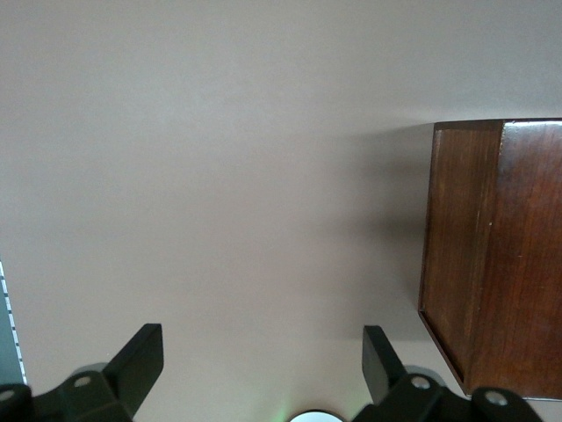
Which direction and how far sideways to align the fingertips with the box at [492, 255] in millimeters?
250 right

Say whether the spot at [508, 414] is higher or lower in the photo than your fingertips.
lower

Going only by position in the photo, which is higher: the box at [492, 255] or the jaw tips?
the box at [492, 255]

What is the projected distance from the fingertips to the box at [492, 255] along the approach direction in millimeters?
225

